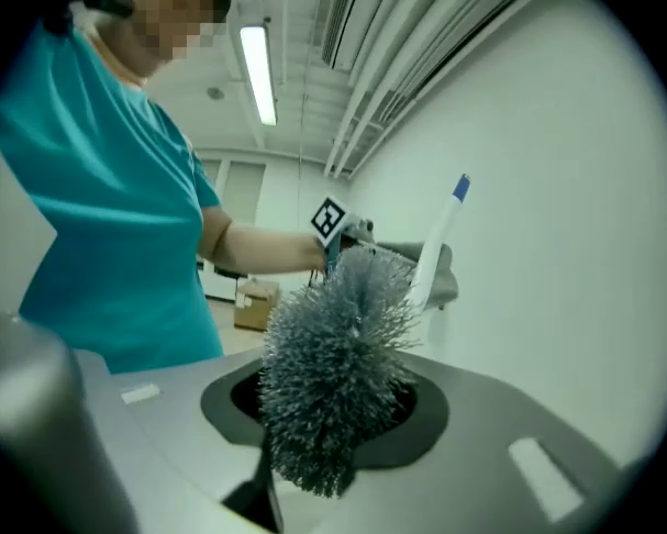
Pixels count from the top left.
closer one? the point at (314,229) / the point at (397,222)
point at (314,229)
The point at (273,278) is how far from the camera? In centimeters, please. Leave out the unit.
267
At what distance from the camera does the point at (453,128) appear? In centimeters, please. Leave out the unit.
67
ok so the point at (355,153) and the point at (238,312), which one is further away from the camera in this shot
point at (355,153)
